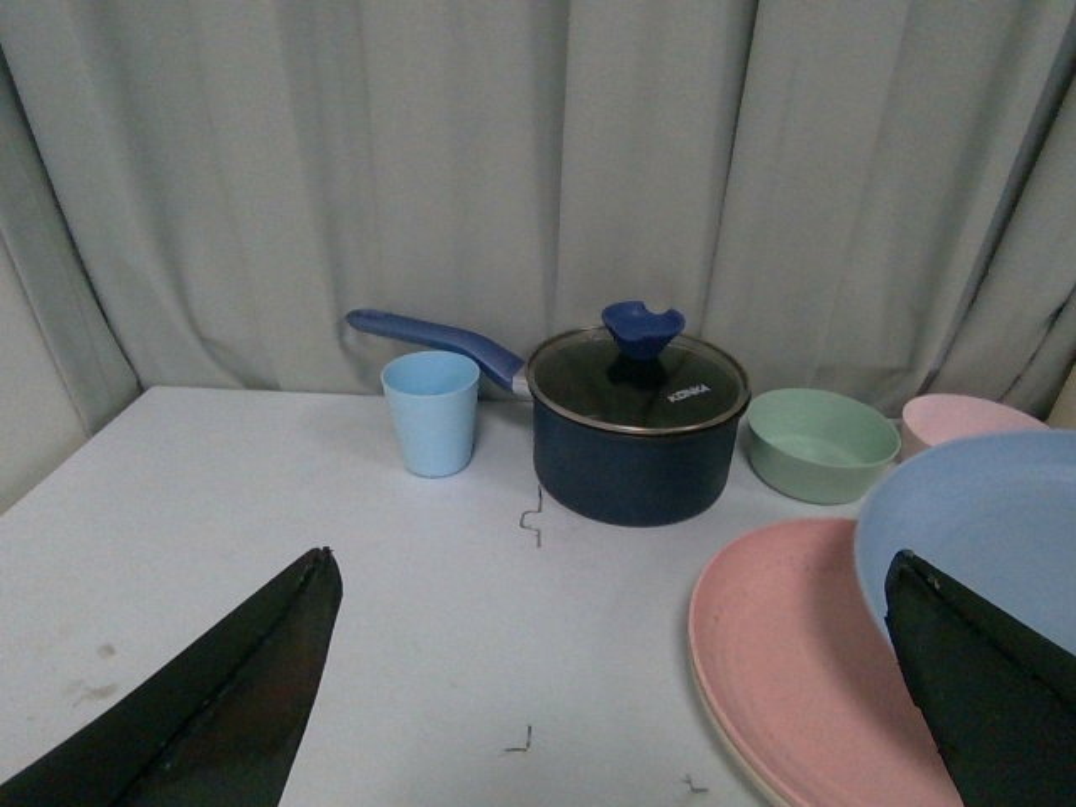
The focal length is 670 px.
The pink plate seen at (797, 676) would fall on which page of a book spread, right or left, if the image is printed as-is?

right

Suppose the picture is shown in a mirror. Does the pink plate seen at (797, 676) then appear on the left?

yes

Is the part of the pink bowl seen at (935, 419) lost if only the left half of the frame is kept?

yes

If you faced the camera, which of your ears, right or left, would be farther from the green bowl seen at (819, 446)?

right

Would a gripper nudging the pink bowl seen at (935, 419) straight to the image's closest side edge push it right or left?

right

